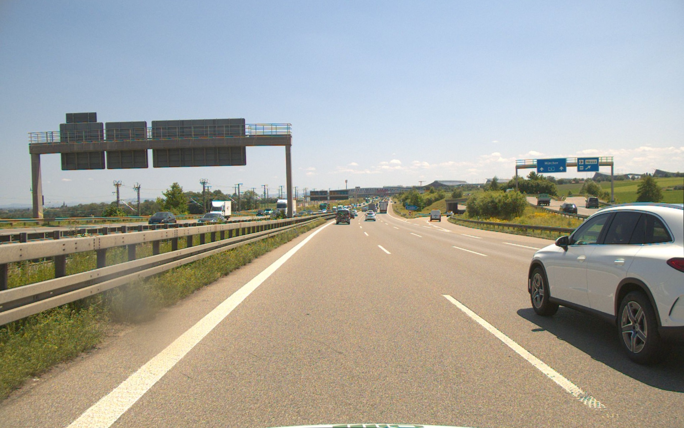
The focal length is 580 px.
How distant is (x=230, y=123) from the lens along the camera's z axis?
5512cm

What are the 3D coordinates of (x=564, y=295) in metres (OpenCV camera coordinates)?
(3.05, 1.13, 8.09)

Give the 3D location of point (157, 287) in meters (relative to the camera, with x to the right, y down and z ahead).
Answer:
(-3.01, 1.16, 9.12)

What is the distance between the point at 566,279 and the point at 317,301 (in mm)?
4297

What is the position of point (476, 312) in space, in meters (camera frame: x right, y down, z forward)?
(2.07, 1.56, 9.27)

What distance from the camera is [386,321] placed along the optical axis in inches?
330

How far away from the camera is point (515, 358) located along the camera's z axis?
629 cm

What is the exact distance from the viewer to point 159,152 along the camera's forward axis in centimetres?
5541

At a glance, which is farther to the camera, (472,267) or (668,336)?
(472,267)

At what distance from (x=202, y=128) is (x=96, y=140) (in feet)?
34.4

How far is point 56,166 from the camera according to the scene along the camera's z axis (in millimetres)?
54493

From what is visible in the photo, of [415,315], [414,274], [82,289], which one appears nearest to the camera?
[82,289]

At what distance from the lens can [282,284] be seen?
1250cm

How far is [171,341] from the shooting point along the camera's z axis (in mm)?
6931

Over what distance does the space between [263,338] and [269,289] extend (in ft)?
14.9

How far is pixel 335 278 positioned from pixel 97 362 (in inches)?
332

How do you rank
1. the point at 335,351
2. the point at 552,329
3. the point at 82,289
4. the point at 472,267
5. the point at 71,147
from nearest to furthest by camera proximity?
the point at 335,351 < the point at 82,289 < the point at 552,329 < the point at 472,267 < the point at 71,147

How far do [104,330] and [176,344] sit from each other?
0.81 meters

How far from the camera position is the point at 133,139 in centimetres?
5525

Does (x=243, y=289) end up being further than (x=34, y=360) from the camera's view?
Yes

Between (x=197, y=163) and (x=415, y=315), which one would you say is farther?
(x=197, y=163)

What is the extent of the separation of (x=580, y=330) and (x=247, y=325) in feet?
14.6

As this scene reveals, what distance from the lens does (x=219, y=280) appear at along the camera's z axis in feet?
41.6
